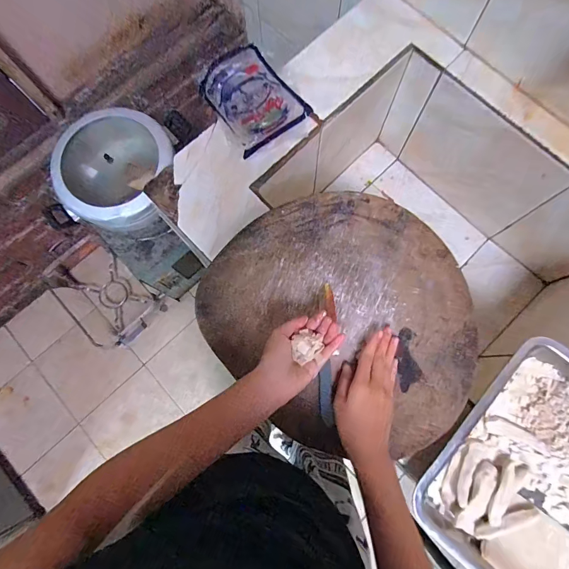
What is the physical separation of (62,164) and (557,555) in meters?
1.21

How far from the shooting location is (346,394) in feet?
1.41

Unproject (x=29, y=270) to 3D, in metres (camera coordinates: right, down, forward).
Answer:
(-0.914, -0.049, 1.271)

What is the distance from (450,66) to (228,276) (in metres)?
0.56

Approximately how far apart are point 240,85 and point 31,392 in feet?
4.50

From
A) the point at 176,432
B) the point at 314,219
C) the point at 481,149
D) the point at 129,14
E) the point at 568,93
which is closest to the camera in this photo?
the point at 176,432

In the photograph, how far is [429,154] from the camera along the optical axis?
84.0 cm

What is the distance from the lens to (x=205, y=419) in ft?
1.19

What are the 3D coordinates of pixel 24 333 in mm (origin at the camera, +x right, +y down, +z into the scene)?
(-993, 186, 1351)

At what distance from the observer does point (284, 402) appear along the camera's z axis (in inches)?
15.13

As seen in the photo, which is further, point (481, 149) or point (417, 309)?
point (481, 149)

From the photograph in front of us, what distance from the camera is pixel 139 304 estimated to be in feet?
4.42

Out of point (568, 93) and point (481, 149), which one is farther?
point (481, 149)

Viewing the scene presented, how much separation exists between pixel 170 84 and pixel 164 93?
0.04 m

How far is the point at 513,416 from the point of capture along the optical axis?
0.50 meters

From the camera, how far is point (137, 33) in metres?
1.04

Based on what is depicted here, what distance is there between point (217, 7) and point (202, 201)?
929 mm

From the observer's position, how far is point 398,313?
48.6 centimetres

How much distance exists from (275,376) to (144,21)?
3.785ft

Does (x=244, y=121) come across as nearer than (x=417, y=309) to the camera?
No

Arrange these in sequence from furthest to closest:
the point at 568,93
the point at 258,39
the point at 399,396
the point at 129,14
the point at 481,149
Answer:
the point at 258,39
the point at 129,14
the point at 481,149
the point at 568,93
the point at 399,396

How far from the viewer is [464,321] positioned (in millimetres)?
481

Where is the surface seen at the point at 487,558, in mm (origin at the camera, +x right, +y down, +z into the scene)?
(260, 352, 455)
